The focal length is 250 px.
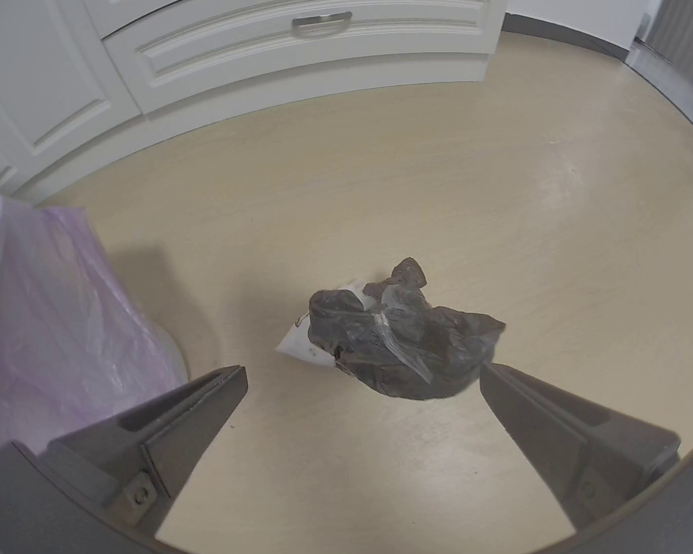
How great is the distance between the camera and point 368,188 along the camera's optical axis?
1.169ft

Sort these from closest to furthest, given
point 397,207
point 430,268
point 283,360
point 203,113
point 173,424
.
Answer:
point 173,424 < point 283,360 < point 430,268 < point 397,207 < point 203,113

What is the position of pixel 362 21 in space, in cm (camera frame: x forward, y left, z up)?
(32.4, -2.4, 45.9)

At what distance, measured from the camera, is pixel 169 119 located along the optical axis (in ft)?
1.38

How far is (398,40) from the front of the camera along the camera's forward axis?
366mm

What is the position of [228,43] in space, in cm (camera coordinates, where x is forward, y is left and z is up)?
(31.4, 21.9, 40.3)

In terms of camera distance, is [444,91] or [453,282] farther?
[444,91]

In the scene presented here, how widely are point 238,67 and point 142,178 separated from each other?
0.975ft

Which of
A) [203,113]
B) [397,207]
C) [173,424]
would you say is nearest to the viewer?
[173,424]

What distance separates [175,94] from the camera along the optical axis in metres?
0.37

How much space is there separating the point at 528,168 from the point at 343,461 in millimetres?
507

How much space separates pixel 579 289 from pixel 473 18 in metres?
0.55

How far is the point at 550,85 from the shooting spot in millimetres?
487

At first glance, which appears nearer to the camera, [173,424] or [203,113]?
[173,424]

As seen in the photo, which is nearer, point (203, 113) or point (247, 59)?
point (247, 59)

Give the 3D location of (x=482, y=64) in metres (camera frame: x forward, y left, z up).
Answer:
(0.428, -0.322, 0.498)

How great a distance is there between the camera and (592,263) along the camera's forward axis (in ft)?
0.92

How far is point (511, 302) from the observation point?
27.5 cm

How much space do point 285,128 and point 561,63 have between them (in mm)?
1100

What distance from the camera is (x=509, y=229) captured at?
314 mm

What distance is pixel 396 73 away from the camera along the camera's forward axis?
17.36 inches

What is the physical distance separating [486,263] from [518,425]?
26.9cm

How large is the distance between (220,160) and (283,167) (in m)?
0.13
